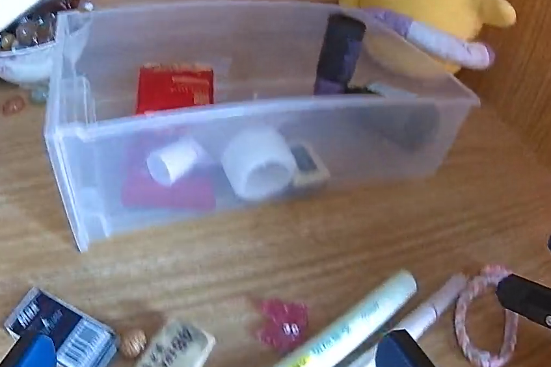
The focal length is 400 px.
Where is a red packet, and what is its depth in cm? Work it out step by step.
Position in the image: (174, 88)
Edges: (137, 89), (214, 89)
Apparent span = 214 − 137 = 77 px
Real span ≈ 5.5 cm
Depth = focal length × real span / apparent span = 400 × 5.5 / 77 = 28.6 cm
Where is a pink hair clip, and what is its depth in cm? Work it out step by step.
Position in the image: (283, 321)
Edges: (257, 325), (308, 325)
Apparent span = 308 − 257 = 51 px
Real span ≈ 2.4 cm
Depth = focal length × real span / apparent span = 400 × 2.4 / 51 = 18.8 cm
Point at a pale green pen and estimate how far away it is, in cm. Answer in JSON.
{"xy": [334, 336], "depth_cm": 16.8}
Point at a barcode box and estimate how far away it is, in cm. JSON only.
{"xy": [61, 331], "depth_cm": 17.0}
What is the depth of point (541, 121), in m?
0.305
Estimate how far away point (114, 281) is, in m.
0.199
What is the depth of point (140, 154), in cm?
17.6
